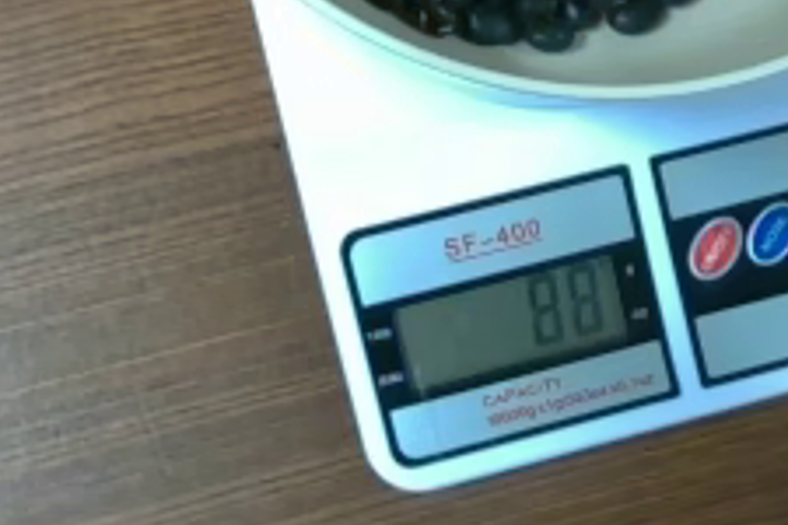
Width-wise, the display at 537,320 comes in at 21 millimeters.
The actual length of the display at 537,320 is close to 51 millimeters.
The distance separating the scale at 614,267 and the display at 537,320 is roughly 21 millimeters.
